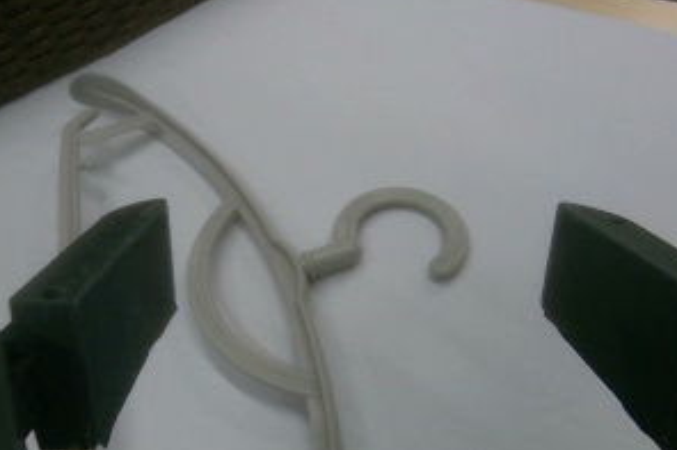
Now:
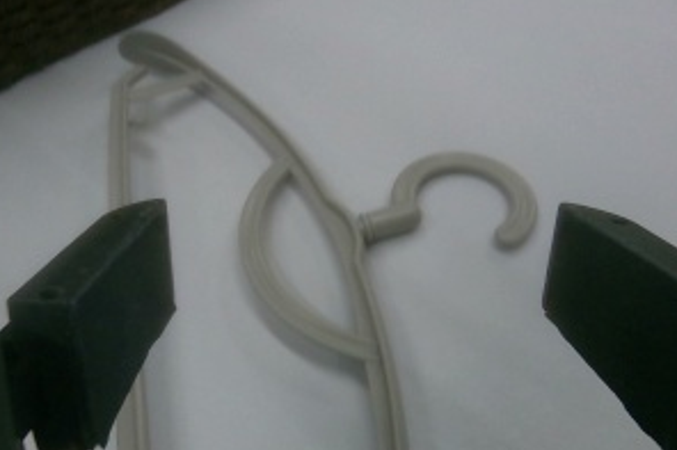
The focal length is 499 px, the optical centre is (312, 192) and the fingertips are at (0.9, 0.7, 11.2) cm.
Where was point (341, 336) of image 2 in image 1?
[285, 374]
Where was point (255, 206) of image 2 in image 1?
[203, 246]
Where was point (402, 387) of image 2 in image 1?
[342, 420]
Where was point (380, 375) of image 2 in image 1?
[321, 410]
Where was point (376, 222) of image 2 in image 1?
[318, 259]
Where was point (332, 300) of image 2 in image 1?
[277, 338]
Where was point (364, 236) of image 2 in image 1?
[307, 273]
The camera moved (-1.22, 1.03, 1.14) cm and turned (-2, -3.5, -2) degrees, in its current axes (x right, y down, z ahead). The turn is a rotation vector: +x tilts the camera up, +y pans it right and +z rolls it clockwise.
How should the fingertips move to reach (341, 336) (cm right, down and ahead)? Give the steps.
Same point in image 1: (285, 374)
Lens distortion: small
With the camera's turn undone = (285, 374) rotated by (2, 3.5, 2) degrees = (310, 354)
Disparity in x = 310 - 341 = -31 px
Pixels from centre = 310 - 312 = -2 px
Depth = (focal length · move right - pixels from centre · move ahead) / disparity = (499 · (-1.22) - (-2) · 1.14) / (-31) = (-608.78 - (-2.28)) / (-31) = -606.5 / (-31) = 19.6 cm
Right of the camera = (x - centre x) · depth / focal length = (341 - 312) · 19.6 / 499 = 1.1 cm
Down from the camera = (y - centre y) · depth / focal length = (336 - 192) · 19.6 / 499 = 5.7 cm
From the fingertips = (right, down, depth) - fingertips = (1.1, 5.7, 19.6) - (0.9, 0.7, 11.2) = (0.2, 5.0, 8.4) cm
Between the fingers? no
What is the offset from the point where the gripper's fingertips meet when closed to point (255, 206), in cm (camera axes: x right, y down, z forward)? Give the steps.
Same point in image 1: (203, 246)
Lens distortion: small
With the camera's turn undone = (203, 246) rotated by (2, 3.5, 2) degrees = (233, 225)
Disparity in x = 233 - 255 = -22 px
Pixels from centre = 233 - 312 = -79 px
Depth = (focal length · move right - pixels from centre · move ahead) / disparity = (499 · (-1.22) - (-79) · 1.14) / (-22) = (-608.78 - (-90.06)) / (-22) = -518.72 / (-22) = 23.6 cm
Right of the camera = (x - centre x) · depth / focal length = (255 - 312) · 23.6 / 499 = -2.7 cm
Down from the camera = (y - centre y) · depth / focal length = (206 - 192) · 23.6 / 499 = 0.7 cm
From the fingertips = (right, down, depth) - fingertips = (-2.7, 0.7, 23.6) - (0.9, 0.7, 11.2) = (-3.6, 0.0, 12.4) cm
Between the fingers? no
